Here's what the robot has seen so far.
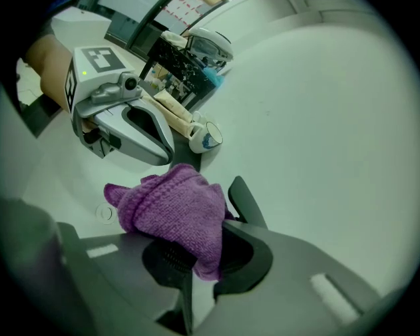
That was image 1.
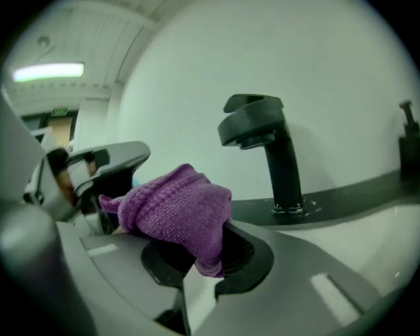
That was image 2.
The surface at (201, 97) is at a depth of 28 cm.
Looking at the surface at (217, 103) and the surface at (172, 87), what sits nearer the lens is the surface at (217, 103).
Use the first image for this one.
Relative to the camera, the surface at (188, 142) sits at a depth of 34 cm.
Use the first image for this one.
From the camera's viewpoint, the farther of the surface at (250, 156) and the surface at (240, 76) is the surface at (240, 76).
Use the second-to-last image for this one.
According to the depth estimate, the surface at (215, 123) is 38 cm from the camera.
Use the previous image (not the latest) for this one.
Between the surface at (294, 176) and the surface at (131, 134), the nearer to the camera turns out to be the surface at (131, 134).
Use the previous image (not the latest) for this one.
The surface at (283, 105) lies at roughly 21 cm from the camera.
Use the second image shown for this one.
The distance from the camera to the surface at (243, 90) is 20 cm.
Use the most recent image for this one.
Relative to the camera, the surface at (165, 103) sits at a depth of 39 cm.
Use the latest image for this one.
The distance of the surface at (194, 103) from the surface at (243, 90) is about 16 cm.
